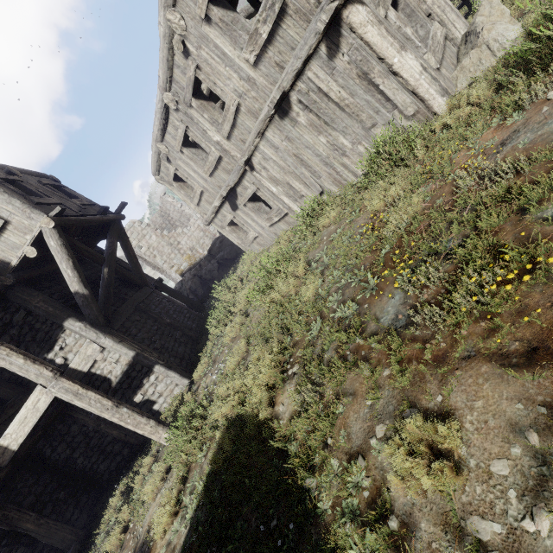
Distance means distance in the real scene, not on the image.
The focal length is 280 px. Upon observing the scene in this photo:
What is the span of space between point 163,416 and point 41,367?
3.86 meters

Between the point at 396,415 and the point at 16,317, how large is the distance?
9925 millimetres

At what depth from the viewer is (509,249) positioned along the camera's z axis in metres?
2.42

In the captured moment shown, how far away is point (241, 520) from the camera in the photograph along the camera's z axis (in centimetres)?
318

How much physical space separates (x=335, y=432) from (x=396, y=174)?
426cm

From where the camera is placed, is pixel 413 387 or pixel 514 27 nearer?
pixel 413 387

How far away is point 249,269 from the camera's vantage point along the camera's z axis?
38.4ft

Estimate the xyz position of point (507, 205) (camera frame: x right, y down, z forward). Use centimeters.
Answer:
(219, -68, 262)

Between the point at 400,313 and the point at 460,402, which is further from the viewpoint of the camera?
the point at 400,313

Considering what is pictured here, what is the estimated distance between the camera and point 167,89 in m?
7.52

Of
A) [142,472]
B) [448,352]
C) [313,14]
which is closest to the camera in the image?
[448,352]

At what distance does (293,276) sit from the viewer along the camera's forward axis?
19.7 feet

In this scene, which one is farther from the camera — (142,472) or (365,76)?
(142,472)

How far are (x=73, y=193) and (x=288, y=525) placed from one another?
13.3 metres

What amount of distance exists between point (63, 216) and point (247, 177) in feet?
18.4

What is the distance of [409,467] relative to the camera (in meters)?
1.95

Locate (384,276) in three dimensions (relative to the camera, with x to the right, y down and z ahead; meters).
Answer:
(1.44, 0.01, 3.67)

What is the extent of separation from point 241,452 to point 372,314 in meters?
2.67

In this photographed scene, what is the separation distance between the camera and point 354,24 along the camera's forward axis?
4.54 m

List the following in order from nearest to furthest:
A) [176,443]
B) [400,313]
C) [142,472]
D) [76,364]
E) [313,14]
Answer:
[400,313] < [313,14] < [176,443] < [142,472] < [76,364]

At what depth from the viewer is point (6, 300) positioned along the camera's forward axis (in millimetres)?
7719

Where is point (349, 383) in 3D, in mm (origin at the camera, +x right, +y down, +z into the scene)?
(806, 1178, 3053)

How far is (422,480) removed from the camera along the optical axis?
192 cm
